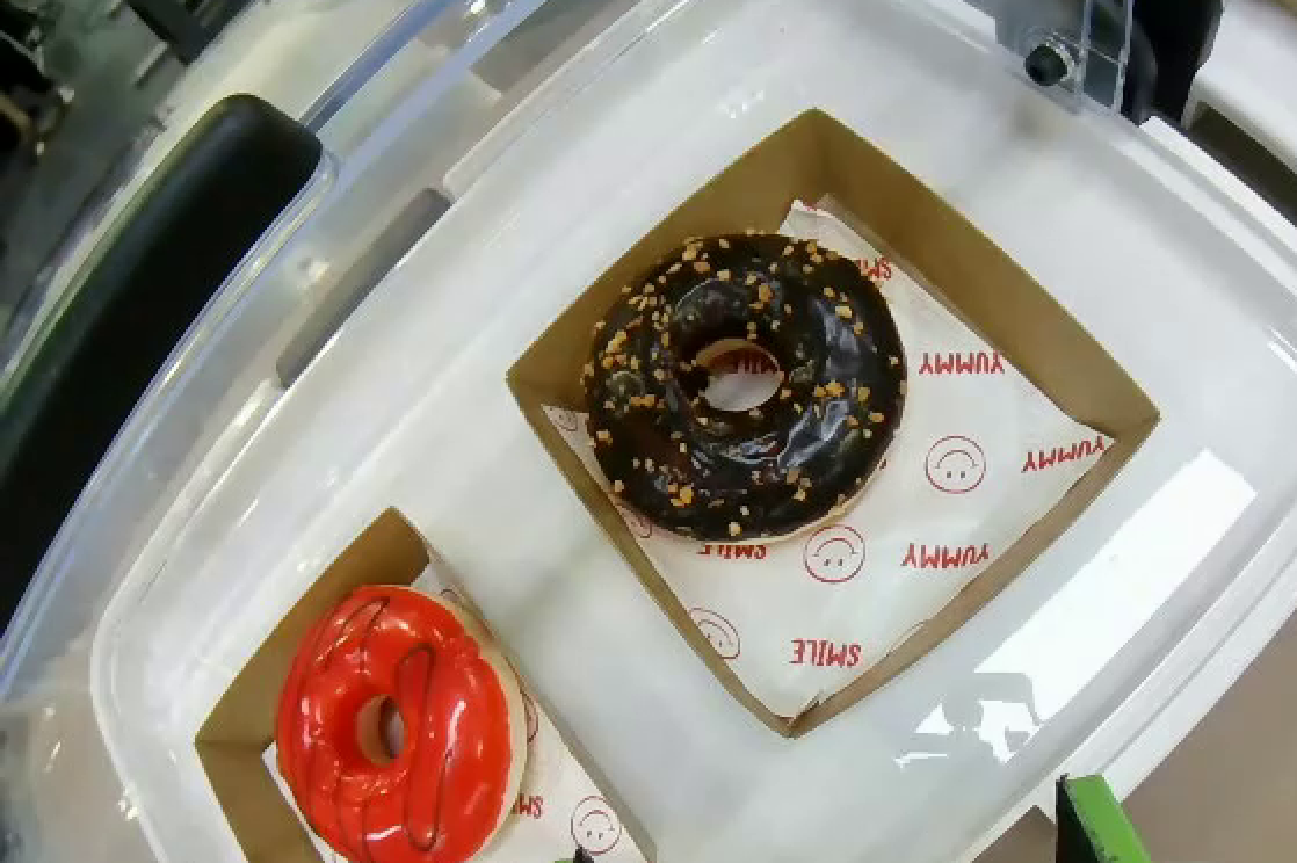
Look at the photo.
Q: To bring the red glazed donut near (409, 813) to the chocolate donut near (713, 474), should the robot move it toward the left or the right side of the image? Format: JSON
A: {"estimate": "right"}
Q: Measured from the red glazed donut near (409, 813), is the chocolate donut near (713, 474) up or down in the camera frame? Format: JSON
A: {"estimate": "up"}
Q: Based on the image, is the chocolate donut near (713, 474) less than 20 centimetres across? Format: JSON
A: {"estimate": true}
